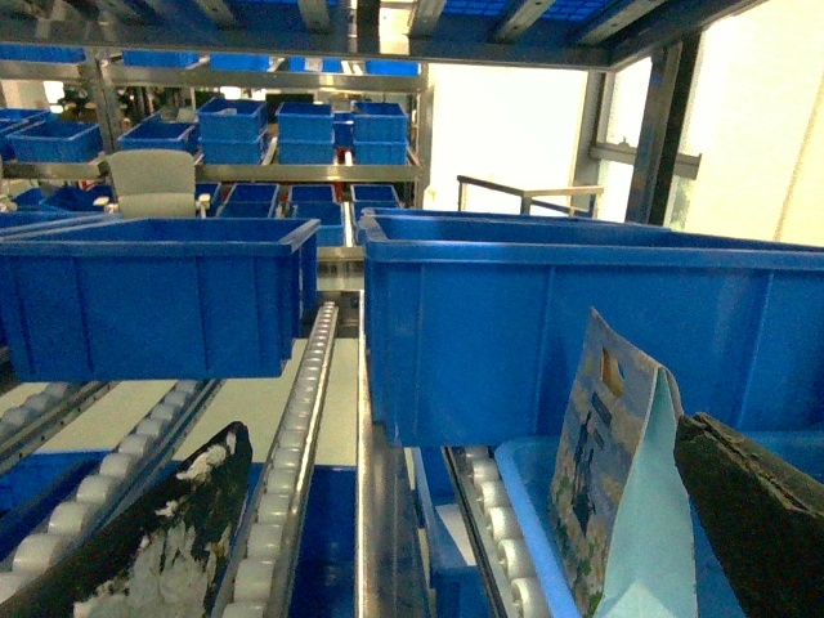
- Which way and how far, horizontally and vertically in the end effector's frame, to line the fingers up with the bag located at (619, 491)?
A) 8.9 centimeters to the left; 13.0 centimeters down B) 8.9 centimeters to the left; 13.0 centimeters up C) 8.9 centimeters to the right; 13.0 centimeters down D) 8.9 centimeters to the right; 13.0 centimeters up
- C) 8.9 centimeters to the right; 13.0 centimeters down
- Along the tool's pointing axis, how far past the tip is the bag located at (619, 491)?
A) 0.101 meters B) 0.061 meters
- A) 0.101 meters
